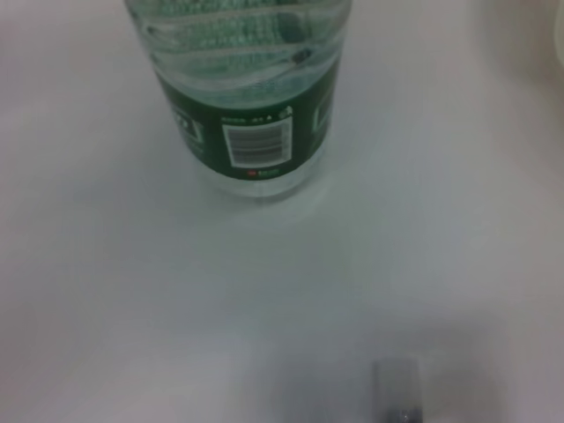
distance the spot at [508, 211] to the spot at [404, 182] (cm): 4.4
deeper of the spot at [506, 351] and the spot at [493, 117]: spot at [493, 117]
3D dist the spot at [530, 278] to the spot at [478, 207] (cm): 3.5
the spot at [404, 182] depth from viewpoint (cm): 22.7
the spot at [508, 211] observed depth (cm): 22.3
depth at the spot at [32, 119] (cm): 23.7
